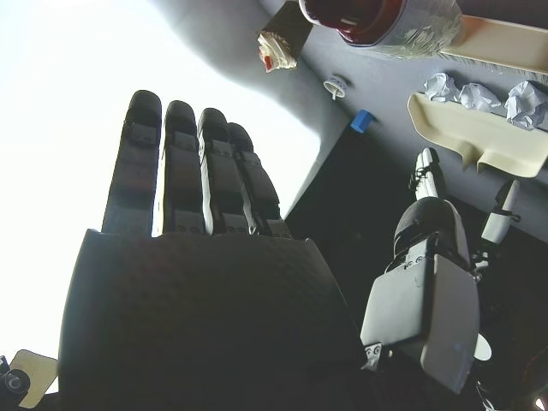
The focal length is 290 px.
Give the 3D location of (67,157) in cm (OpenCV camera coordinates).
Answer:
(-32.9, -10.1, 42.6)

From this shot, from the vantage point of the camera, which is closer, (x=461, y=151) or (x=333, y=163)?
(x=461, y=151)

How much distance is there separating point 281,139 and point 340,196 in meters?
0.23

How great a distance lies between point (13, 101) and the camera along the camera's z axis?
0.36 m

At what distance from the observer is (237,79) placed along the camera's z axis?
19.28 inches

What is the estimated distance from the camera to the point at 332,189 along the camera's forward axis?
28.75 inches

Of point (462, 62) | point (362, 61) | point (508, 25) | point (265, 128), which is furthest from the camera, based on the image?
point (265, 128)

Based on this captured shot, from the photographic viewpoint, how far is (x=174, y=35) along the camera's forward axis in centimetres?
41.1

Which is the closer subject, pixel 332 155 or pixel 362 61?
pixel 362 61

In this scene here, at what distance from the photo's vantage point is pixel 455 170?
574 mm

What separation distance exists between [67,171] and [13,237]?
0.418 ft

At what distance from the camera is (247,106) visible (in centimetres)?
52.9

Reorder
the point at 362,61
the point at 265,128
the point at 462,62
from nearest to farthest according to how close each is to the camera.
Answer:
the point at 462,62 < the point at 362,61 < the point at 265,128

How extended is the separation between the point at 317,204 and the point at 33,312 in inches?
23.67

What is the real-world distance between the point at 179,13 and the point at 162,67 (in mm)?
78

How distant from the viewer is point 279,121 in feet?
1.88

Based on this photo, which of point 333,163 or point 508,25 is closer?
point 508,25

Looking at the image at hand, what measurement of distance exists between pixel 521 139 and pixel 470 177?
0.22 m

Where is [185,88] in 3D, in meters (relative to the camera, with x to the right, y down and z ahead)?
(-0.161, -0.223, 0.464)

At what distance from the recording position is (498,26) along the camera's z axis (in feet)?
0.70

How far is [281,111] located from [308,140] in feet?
0.33

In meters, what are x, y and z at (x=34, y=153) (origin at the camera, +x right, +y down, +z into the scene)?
(-0.359, -0.102, 0.400)

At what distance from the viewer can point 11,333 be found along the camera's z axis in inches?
18.24
